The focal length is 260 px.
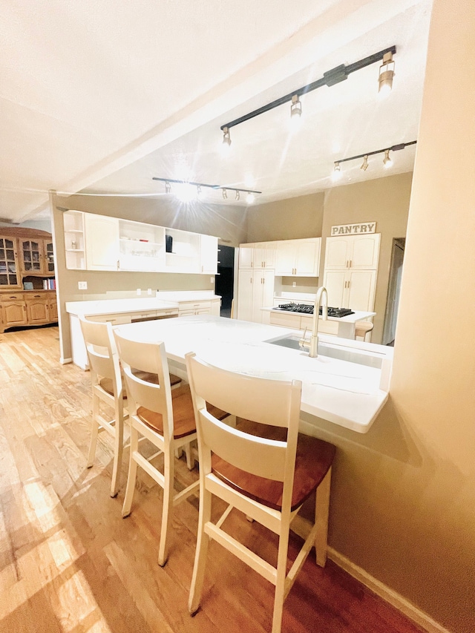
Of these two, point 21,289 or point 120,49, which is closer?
point 120,49

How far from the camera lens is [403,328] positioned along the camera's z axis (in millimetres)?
968

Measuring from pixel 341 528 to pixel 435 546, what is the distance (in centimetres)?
39

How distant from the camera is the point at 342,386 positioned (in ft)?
3.55

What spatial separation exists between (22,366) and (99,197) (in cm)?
277

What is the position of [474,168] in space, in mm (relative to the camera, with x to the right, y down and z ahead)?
(725, -454, 787)

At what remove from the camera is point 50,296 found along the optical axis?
614cm

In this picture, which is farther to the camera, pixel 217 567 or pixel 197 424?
pixel 217 567

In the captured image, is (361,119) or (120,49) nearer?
(120,49)

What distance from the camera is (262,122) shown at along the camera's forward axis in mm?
2141

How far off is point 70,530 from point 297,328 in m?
3.25

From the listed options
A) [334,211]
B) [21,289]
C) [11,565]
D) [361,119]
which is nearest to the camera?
[11,565]

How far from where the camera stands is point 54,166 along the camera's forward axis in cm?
266

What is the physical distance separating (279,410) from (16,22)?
1933 mm

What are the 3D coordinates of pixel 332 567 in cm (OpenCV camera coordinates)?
(47, 124, 127)

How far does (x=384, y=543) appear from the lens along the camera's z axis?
113 cm

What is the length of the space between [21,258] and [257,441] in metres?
7.19

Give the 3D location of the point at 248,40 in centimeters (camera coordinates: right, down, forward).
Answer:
(5, -132, 123)

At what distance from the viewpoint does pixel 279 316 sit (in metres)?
4.15

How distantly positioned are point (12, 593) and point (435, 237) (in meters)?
2.26

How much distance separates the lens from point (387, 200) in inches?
166

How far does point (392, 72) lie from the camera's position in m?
1.34

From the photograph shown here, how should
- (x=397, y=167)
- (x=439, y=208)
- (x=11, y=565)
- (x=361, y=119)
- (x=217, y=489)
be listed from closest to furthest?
1. (x=439, y=208)
2. (x=217, y=489)
3. (x=11, y=565)
4. (x=361, y=119)
5. (x=397, y=167)
